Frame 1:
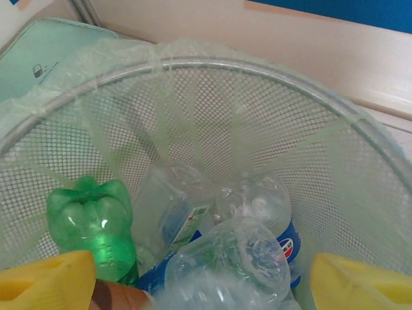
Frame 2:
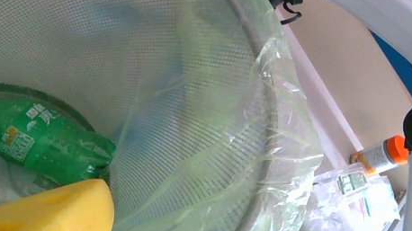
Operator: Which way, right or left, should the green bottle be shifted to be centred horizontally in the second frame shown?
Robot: right
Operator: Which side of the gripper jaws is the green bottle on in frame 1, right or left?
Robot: left
